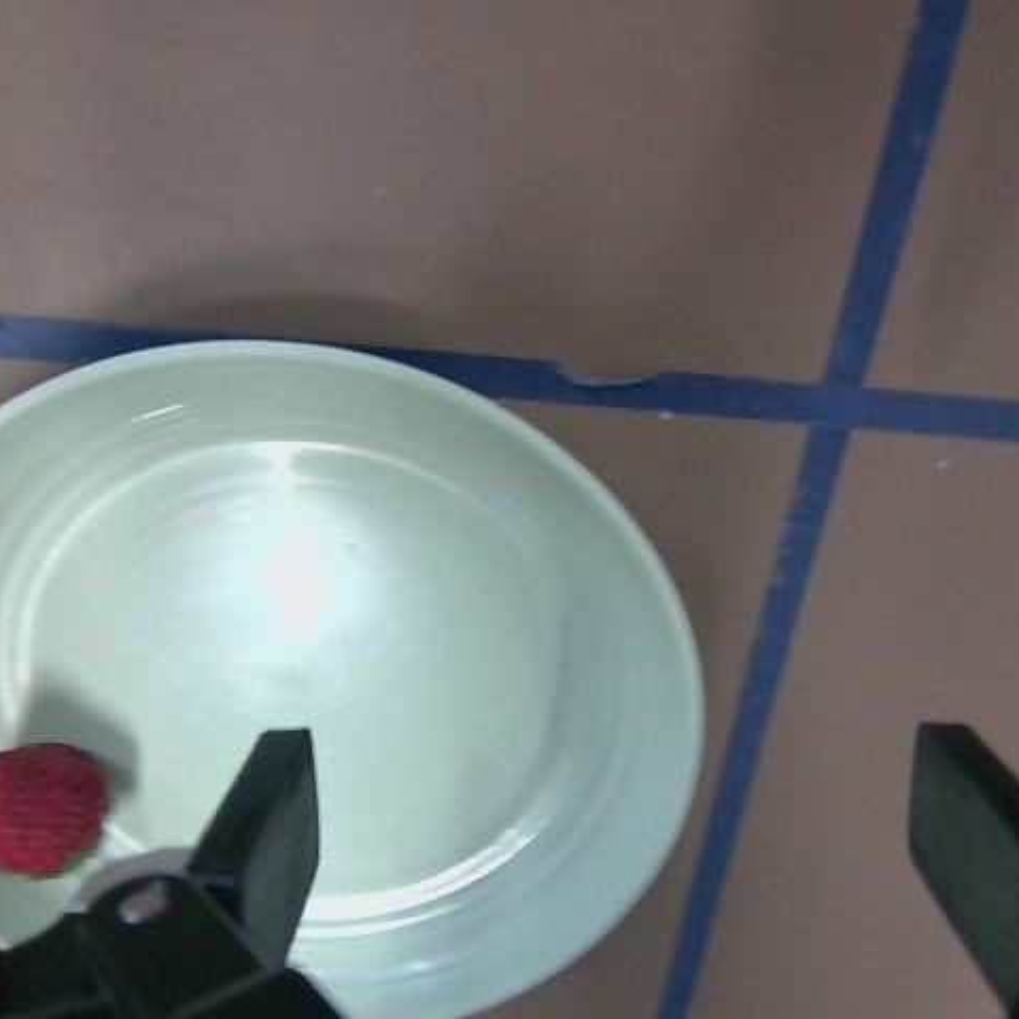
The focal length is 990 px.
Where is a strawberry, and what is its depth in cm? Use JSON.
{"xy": [39, 797], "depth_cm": 23.3}
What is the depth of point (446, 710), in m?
0.25
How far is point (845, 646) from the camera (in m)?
0.25
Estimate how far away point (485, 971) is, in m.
0.27
